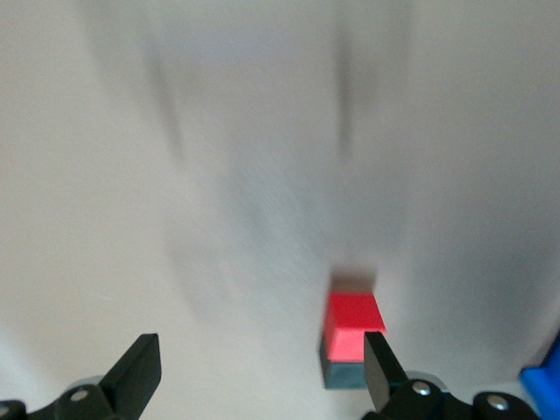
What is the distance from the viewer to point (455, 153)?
0.203 meters

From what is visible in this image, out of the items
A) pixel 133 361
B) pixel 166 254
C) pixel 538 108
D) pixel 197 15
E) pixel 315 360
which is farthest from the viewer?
pixel 315 360

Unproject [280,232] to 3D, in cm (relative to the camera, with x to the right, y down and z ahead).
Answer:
(0.0, 1.5, 22.8)

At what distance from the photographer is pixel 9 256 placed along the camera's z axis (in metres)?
0.229

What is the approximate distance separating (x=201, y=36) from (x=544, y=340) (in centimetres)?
36.2

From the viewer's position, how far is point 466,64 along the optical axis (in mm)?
176

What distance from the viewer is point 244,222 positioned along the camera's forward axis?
22.3cm

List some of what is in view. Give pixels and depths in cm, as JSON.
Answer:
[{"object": "red cube", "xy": [354, 325], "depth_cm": 23.1}, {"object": "black cube", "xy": [341, 377], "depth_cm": 25.2}]

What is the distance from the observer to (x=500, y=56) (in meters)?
0.175

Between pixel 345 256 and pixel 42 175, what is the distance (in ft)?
0.639

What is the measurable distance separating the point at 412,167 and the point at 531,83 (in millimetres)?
74

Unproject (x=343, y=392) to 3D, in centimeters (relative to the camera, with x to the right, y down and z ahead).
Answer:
(6.2, 17.6, 32.9)

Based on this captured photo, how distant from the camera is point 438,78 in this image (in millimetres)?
180

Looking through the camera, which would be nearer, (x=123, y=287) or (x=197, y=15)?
(x=197, y=15)

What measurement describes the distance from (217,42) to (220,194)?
0.085 m

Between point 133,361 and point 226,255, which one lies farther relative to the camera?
point 226,255

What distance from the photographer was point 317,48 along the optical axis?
17.1 centimetres

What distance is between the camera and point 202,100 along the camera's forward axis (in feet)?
0.597
